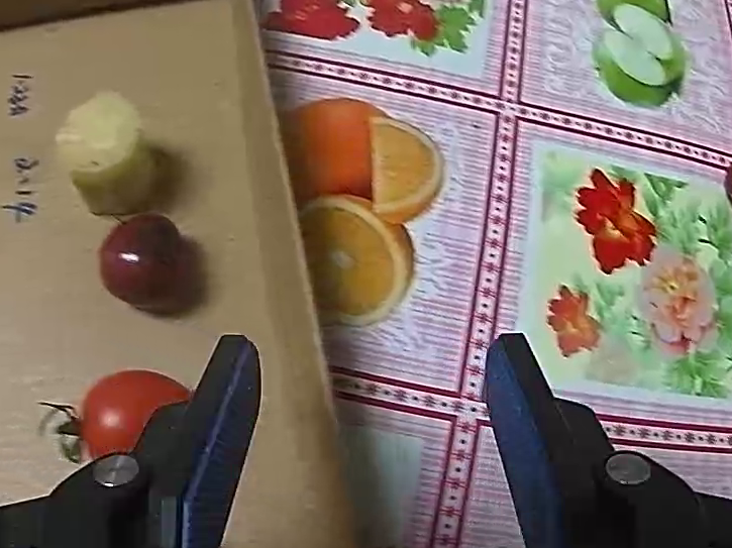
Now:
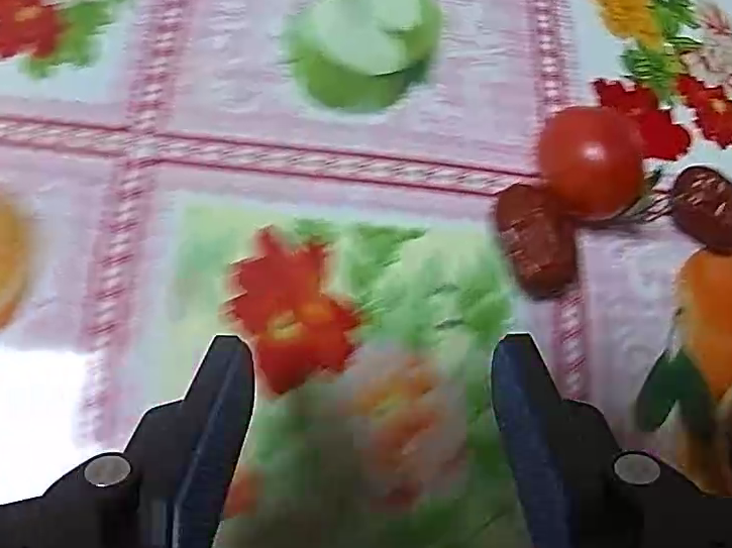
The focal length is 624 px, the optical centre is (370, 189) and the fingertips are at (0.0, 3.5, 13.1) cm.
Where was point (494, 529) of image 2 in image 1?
out of view
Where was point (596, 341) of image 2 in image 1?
out of view
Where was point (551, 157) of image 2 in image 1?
out of view
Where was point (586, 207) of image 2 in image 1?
out of view
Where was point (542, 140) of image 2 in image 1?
out of view
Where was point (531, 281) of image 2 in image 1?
out of view
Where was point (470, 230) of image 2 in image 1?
[713, 186]
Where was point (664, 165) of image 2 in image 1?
out of view
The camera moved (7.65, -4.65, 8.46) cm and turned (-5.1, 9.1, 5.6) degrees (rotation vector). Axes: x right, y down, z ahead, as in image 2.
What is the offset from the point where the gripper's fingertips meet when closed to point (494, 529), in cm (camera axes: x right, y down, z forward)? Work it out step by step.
Same point in image 1: out of view, so can't triangulate
Depth ≈ 13.8 cm
Right of the camera ≈ 3.1 cm
Down from the camera ≈ 8.6 cm
From the fingertips = (right, down, depth) - fingertips = (3.1, 8.6, 13.8) - (0.0, 3.5, 13.1) = (3.1, 5.1, 0.7) cm
Would the fingertips close on that exact spot? no
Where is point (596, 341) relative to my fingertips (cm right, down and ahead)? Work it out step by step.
Same point in image 1: out of view, so can't triangulate
Depth ≈ 16.3 cm
Right of the camera ≈ 6.3 cm
Down from the camera ≈ 4.3 cm
From the fingertips = (right, down, depth) - fingertips = (6.3, 4.3, 16.3) - (0.0, 3.5, 13.1) = (6.3, 0.8, 3.2) cm
Would the fingertips close on that exact spot? no
